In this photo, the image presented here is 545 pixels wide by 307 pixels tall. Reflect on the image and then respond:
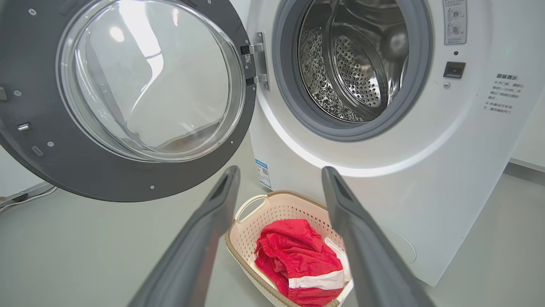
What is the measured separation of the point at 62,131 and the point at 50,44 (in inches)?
3.82

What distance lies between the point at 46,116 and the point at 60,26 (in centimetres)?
10.2

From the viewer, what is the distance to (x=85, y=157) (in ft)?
0.878

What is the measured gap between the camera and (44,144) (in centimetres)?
23.3

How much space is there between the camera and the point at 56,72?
227mm

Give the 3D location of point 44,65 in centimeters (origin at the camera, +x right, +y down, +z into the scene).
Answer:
(-25.0, -11.5, 21.7)

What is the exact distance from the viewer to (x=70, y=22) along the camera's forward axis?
0.739 ft

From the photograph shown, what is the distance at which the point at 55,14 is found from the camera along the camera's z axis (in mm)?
213

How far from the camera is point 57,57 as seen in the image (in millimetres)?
224

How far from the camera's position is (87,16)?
0.237 metres

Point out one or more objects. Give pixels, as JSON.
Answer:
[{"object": "cable", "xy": [43, 194]}, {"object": "bare steel drum", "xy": [353, 64]}, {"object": "clothes", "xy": [298, 260]}]

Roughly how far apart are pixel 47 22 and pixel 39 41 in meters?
0.023

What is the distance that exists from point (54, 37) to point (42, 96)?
0.067 meters

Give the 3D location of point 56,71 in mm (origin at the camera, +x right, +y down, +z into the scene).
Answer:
(-244, -112, 227)

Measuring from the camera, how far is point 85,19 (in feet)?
0.778
